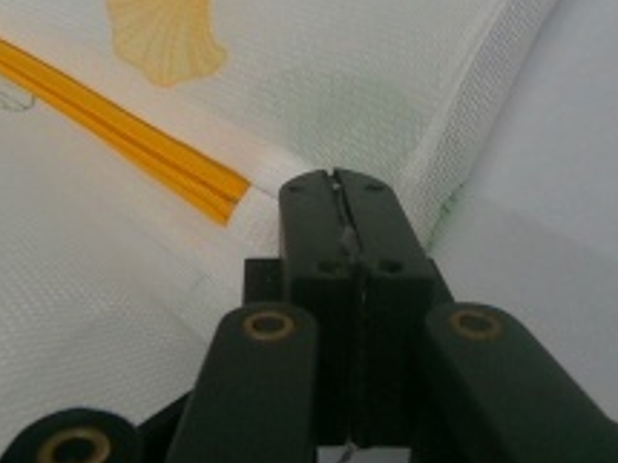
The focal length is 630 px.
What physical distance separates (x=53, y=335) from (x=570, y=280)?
86mm

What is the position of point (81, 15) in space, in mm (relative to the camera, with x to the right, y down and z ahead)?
(-55, -52, 145)

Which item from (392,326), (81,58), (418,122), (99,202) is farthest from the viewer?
(81,58)

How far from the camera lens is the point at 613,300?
0.10 m

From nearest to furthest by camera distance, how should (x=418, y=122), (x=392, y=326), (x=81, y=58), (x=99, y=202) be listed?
1. (x=392, y=326)
2. (x=418, y=122)
3. (x=99, y=202)
4. (x=81, y=58)

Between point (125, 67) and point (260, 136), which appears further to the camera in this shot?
point (125, 67)

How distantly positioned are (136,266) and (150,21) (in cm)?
5.8

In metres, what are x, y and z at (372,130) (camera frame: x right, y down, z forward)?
(0.010, -0.016, 0.101)

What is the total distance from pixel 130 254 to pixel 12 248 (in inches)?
1.12

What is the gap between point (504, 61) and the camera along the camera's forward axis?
11.0 cm

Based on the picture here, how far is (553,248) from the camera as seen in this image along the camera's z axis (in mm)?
102

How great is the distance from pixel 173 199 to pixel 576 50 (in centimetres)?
7.6

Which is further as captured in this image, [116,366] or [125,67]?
[125,67]

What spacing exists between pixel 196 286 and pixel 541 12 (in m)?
0.08

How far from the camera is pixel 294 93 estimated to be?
0.11 metres

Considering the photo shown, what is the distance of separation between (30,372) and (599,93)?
10.8 cm

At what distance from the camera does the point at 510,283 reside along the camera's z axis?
10.2 cm

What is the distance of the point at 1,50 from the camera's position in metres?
0.15

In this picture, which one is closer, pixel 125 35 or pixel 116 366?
pixel 116 366

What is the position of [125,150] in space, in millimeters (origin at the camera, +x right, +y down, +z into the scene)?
(-37, -16, 122)

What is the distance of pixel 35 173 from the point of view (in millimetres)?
129

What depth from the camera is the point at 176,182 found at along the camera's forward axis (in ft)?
0.37

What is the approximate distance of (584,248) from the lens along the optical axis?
0.331 feet
